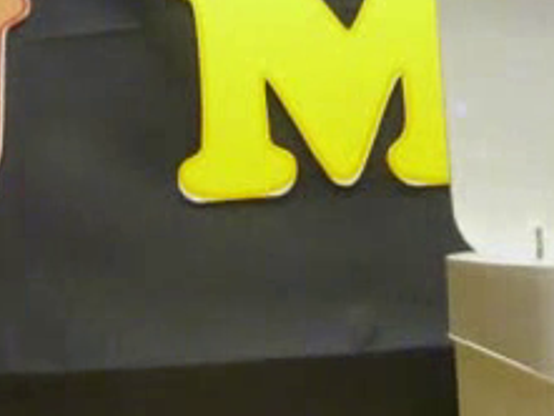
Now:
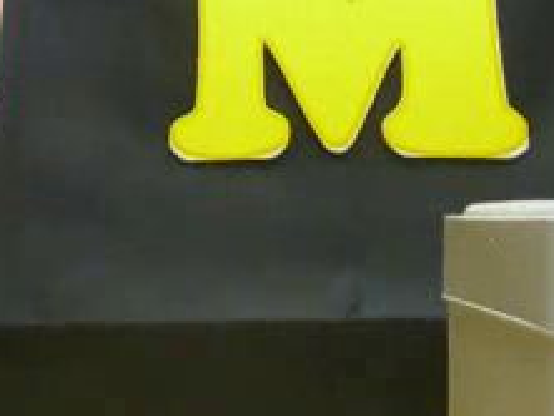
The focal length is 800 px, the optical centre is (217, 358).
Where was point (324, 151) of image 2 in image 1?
[332, 185]
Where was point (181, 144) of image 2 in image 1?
[191, 185]
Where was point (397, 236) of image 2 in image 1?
[408, 266]
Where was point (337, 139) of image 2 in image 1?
[344, 172]
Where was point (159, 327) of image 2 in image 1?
[179, 366]
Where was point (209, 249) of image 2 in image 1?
[224, 289]
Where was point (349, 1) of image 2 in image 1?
[347, 32]
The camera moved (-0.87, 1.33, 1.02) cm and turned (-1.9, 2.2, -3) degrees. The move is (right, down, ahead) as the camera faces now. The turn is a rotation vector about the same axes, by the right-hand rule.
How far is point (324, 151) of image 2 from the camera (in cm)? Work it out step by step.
Same point in image 1: (332, 185)
Lens distortion: too large to triangulate
Depth by eye ≈ 68.3 cm
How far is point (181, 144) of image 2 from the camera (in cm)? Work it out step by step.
Same point in image 1: (191, 185)
Lens distortion: too large to triangulate
Depth by eye ≈ 68.5 cm
